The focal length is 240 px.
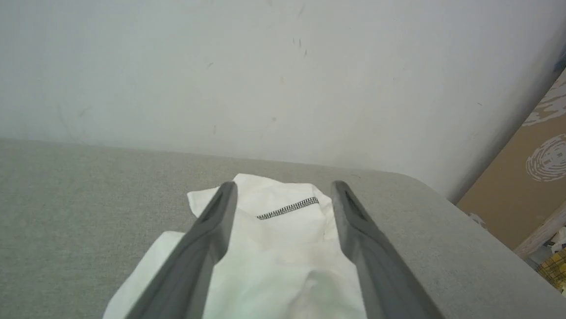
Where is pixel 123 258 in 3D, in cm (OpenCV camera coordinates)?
(-13.3, 8.2, 20.3)

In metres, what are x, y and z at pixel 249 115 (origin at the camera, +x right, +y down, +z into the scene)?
(-0.075, -0.096, 0.531)

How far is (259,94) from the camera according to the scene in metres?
0.51

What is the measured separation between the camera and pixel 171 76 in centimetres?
44.8

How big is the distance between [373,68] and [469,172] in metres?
0.70

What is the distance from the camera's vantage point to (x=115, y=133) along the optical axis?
18.65 inches

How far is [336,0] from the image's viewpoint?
17.61 inches

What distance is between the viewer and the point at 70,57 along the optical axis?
0.39 meters

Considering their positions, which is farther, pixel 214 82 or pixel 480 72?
pixel 480 72

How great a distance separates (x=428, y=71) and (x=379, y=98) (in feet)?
0.49

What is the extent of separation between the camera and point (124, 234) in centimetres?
22.3

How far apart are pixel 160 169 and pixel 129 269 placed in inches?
6.50

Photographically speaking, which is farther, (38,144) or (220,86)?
(220,86)

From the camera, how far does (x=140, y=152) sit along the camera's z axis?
36.0 cm

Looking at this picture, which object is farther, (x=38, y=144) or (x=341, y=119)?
(x=341, y=119)

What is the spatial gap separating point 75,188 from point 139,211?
7.5 centimetres

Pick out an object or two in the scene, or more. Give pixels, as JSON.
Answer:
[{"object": "garment", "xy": [280, 257]}, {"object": "brown board", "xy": [554, 159]}]

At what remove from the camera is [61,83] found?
40.6cm
